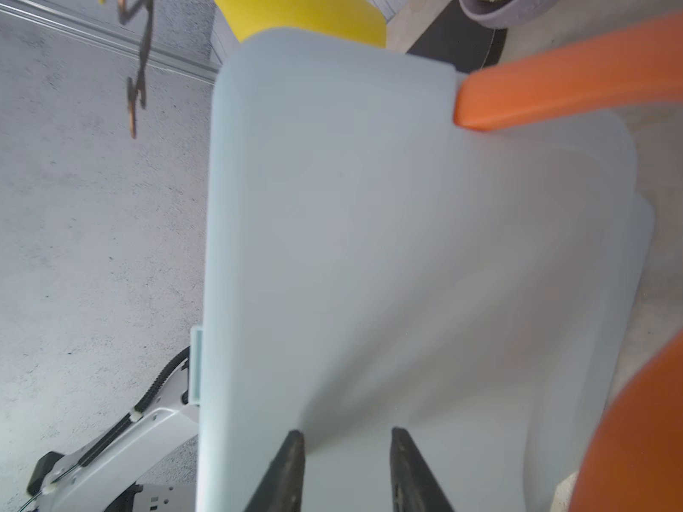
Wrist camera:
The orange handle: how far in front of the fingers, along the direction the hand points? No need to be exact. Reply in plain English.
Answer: Something like 8 mm.
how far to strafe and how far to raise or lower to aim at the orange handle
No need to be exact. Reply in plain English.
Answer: Move 62 mm to the right and 96 mm up to align with the orange handle.
